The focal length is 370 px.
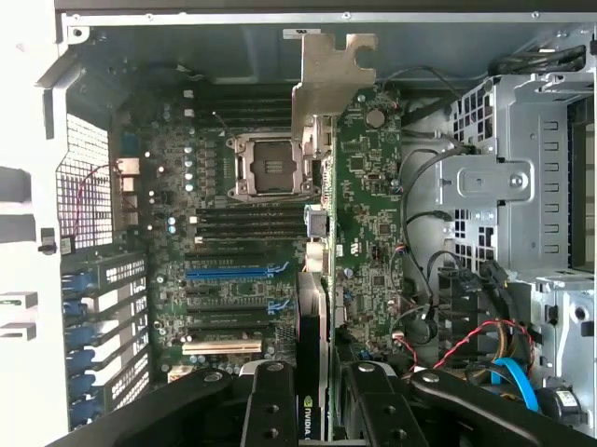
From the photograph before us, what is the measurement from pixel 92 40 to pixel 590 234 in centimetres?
44.7

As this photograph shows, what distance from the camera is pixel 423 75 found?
0.389 m

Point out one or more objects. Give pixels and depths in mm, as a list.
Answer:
- gpu (316, 307): 139 mm
- motherboard (215, 214): 402 mm

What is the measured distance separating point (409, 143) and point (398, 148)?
0.89 inches

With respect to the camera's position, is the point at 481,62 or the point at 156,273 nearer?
the point at 481,62

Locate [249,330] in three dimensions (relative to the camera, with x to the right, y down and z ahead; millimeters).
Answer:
(-54, 114, 409)

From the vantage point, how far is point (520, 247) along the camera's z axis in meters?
0.335

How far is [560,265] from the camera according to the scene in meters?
0.337

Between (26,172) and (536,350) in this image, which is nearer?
(536,350)

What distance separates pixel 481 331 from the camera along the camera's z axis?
338 millimetres

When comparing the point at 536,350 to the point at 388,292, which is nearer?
the point at 536,350

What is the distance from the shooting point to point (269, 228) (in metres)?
0.404

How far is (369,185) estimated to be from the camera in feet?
1.345

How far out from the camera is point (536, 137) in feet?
1.092

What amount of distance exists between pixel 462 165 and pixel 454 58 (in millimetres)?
106

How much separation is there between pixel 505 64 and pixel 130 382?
472mm

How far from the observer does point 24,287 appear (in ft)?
1.367

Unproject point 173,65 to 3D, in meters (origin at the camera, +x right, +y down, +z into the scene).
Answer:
(-0.120, -0.156, 0.350)
